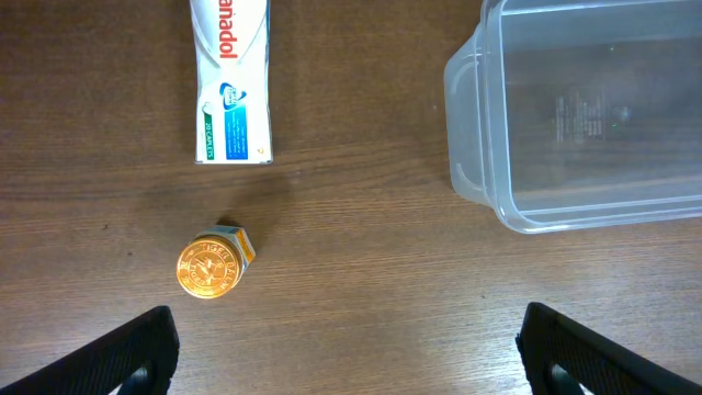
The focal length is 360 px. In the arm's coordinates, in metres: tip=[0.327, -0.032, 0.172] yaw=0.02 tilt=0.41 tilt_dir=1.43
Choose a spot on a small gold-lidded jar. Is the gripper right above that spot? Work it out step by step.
Small gold-lidded jar: at (217, 256)
Going straight down, the gripper lands at: (334, 229)
Error right in the image ≈ -0.074 m
Error up in the image ≈ -0.010 m
Image right, in the arm's axes = (cos(yaw), sin(yaw)) = (cos(0.02), sin(0.02)) = (1.000, 0.020)
Image up, in the arm's axes = (-sin(yaw), cos(yaw)) = (-0.020, 1.000)
Move = error right · image right + error up · image up = -0.074 · (1.000, 0.020) + (-0.010) · (-0.020, 1.000) = (-0.074, -0.011) m
New position = tip + move = (0.327, -0.032) + (-0.074, -0.011) = (0.253, -0.043) m
Distance to move = √((-0.074)² + (-0.011)²) = 0.075 m
Lined up (within 0.02 m)? 0.075 ≥ 0.02, so no
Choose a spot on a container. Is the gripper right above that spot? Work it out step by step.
Container: at (574, 76)
Going straight down, the gripper lands at: (334, 229)
Error right in the image ≈ 0.192 m
Error up in the image ≈ 0.124 m
Image right, in the arm's axes = (cos(yaw), sin(yaw)) = (cos(0.02), sin(0.02)) = (1.000, 0.020)
Image up, in the arm's axes = (-sin(yaw), cos(yaw)) = (-0.020, 1.000)
Move = error right · image right + error up · image up = 0.192 · (1.000, 0.020) + 0.124 · (-0.020, 1.000) = (0.190, 0.128) m
New position = tip + move = (0.327, -0.032) + (0.190, 0.128) = (0.517, 0.096) m
Distance to move = √(0.190² + 0.128²) = 0.229 m
Lined up (within 0.02 m)? 0.229 ≥ 0.02, so no
